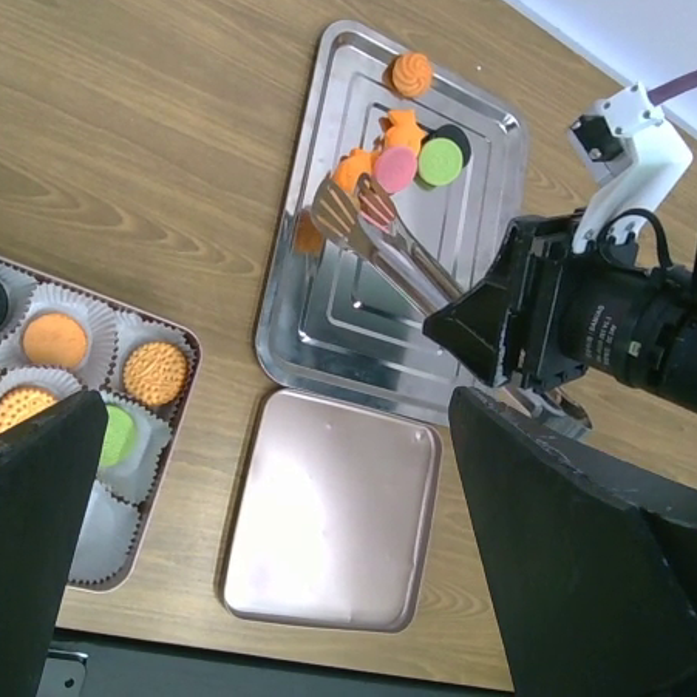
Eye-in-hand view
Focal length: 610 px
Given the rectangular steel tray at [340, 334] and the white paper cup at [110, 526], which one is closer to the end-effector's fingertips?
white paper cup
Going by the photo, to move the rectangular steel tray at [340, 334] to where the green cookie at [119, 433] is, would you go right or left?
left
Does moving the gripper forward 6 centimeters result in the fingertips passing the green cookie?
no
